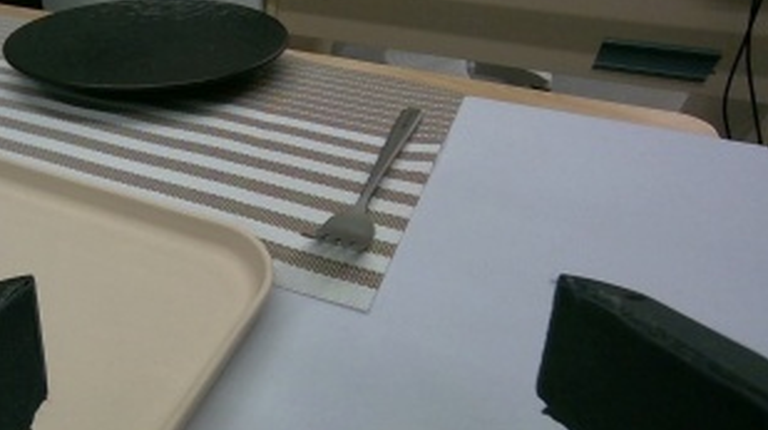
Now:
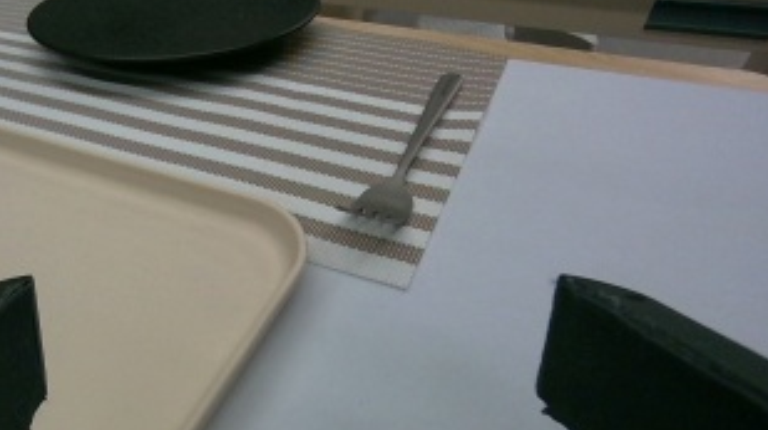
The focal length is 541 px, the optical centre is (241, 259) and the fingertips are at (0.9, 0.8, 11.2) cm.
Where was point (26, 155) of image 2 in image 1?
[0, 178]
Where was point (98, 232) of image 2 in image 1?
[70, 254]
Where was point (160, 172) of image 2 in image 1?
[130, 196]
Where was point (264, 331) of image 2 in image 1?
[232, 351]
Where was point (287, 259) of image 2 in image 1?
[254, 282]
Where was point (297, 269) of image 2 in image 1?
[264, 292]
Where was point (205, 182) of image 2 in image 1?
[174, 207]
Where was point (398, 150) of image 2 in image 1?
[361, 180]
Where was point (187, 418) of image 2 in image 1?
out of view
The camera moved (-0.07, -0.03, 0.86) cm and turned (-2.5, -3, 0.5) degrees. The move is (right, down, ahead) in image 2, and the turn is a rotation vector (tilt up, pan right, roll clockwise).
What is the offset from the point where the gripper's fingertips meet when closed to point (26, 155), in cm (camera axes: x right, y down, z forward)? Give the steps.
Same point in image 1: (0, 178)
Lens distortion: small
Without the rotation = (0, 178) rotated by (2.5, 3, -0.5) degrees = (31, 158)
Shift in x = 31 - 26 = 5 px, too small to triangulate
Depth ≈ 26.9 cm
Right of the camera = (x - centre x) * depth / focal length = (26 - 241) * 26.9 / 541 = -10.7 cm
Down from the camera = (y - centre y) * depth / focal length = (155 - 259) * 26.9 / 541 = -5.2 cm
Offset = (right, down, depth) - fingertips = (-10.7, -5.2, 26.9) - (0.9, 0.8, 11.2) = (-11.6, -6.0, 15.7) cm
Would the fingertips close on that exact spot? no
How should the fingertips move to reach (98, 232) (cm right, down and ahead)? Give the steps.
Same point in image 1: (70, 254)
Lens distortion: small
Without the rotation = (70, 254) rotated by (2.5, 3, -0.5) degrees = (100, 232)
Shift in x = 100 - 98 = 2 px, too small to triangulate
Depth ≈ 22.5 cm
Right of the camera = (x - centre x) * depth / focal length = (98 - 241) * 22.5 / 541 = -5.9 cm
Down from the camera = (y - centre y) * depth / focal length = (232 - 259) * 22.5 / 541 = -1.1 cm
Offset = (right, down, depth) - fingertips = (-5.9, -1.1, 22.5) - (0.9, 0.8, 11.2) = (-6.8, -1.9, 11.3) cm
Would the fingertips close on that exact spot? no
